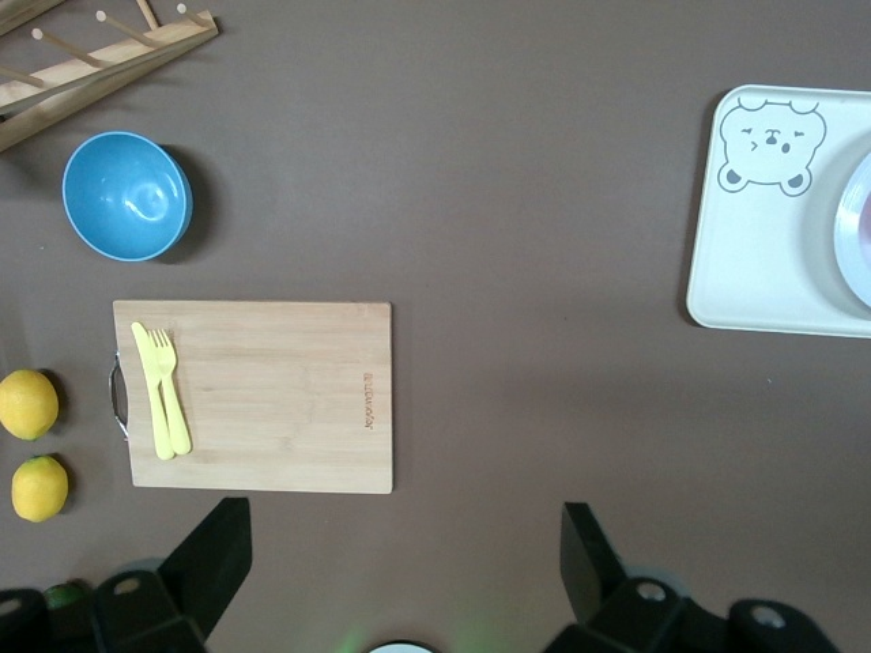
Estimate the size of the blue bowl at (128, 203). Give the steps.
Real size ≈ 13.0 cm
Edge pixels: (82, 239), (167, 154)
Size in pixels = sqrt((167 - 82)^2 + (239 - 154)^2) = 120 px
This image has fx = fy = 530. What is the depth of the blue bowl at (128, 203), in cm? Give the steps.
Depth = focal length * real size / size in pixels = 530 * 13.0 / 120 = 57.4 cm
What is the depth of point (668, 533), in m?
0.67
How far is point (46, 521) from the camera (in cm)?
68.2
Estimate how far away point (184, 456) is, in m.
0.65
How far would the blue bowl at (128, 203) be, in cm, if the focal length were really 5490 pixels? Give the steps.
Depth = focal length * real size / size in pixels = 5490 * 13.0 / 120 = 594.8 cm
